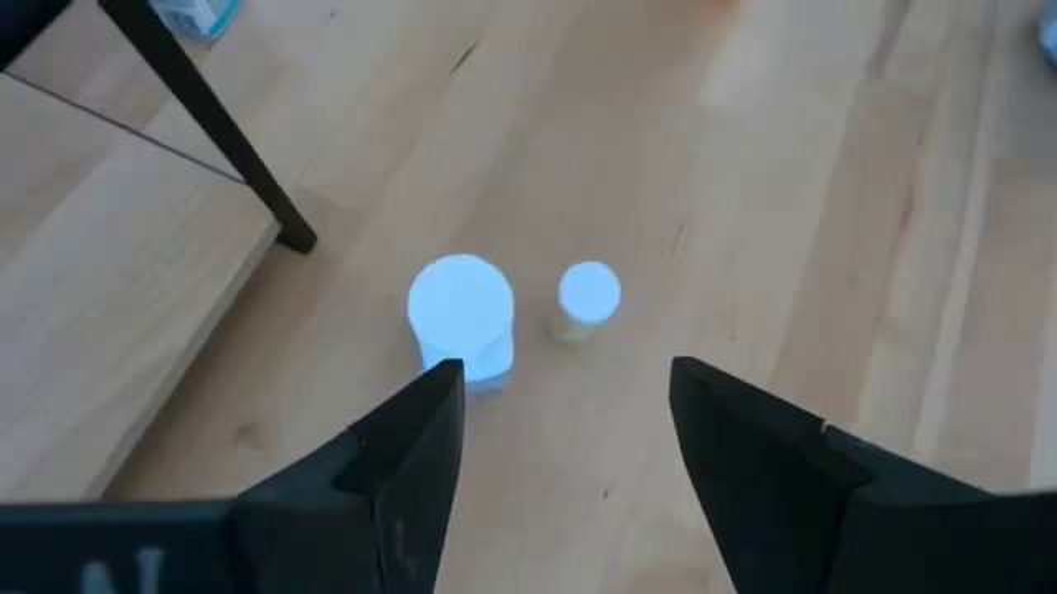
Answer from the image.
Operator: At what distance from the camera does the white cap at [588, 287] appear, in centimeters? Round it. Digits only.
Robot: 23
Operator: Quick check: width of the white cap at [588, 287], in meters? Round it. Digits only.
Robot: 0.03
